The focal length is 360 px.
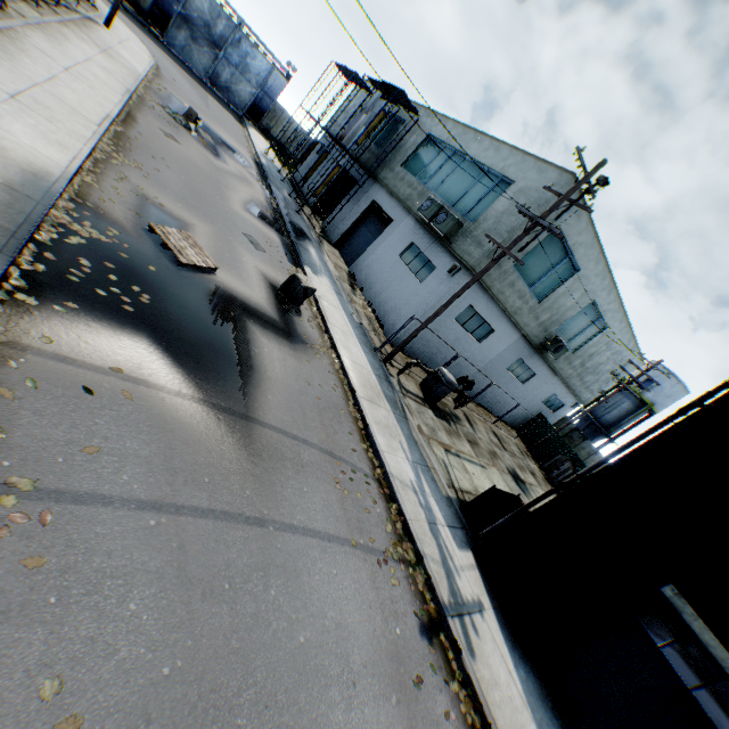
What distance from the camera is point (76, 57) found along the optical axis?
41.4 ft

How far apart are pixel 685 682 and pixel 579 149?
13287mm

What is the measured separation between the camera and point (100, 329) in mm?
5629

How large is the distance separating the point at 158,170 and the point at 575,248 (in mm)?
17082

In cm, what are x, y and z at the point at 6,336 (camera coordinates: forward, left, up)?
(446, 439, 34)

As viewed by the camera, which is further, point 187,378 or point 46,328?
point 187,378

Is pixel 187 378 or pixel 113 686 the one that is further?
pixel 187 378

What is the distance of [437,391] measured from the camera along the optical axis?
1581 cm

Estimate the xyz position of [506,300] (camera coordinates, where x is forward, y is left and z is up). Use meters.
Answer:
(17.61, -6.85, 3.11)

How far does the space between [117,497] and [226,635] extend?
6.45ft

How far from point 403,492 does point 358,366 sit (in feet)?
15.8

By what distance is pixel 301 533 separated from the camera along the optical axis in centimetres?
580

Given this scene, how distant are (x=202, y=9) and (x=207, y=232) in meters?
35.5

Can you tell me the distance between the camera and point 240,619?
14.0ft

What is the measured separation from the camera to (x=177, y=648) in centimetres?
363

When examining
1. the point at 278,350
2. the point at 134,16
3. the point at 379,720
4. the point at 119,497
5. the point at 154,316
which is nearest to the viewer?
the point at 119,497

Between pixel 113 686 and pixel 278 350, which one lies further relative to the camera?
pixel 278 350

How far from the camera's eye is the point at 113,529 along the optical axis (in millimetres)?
3926

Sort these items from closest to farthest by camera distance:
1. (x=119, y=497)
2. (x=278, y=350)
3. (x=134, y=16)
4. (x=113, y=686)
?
(x=113, y=686), (x=119, y=497), (x=278, y=350), (x=134, y=16)

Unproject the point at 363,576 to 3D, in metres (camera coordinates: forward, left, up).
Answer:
(6.16, 0.01, -3.59)

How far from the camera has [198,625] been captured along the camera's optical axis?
390cm

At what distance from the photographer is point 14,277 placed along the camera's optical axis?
5090 millimetres

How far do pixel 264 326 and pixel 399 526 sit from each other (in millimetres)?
5969
